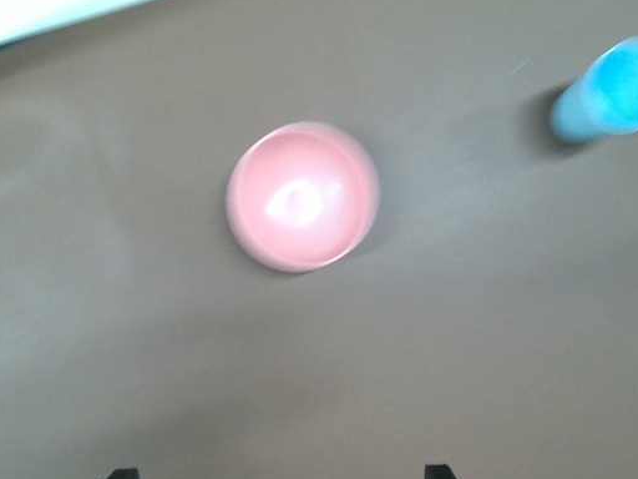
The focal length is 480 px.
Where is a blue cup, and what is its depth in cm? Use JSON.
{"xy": [631, 85], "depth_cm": 46.3}
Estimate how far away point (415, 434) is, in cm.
53.3
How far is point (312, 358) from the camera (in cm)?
52.5
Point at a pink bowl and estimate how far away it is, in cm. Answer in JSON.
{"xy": [304, 185], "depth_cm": 49.3}
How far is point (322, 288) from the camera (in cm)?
51.9
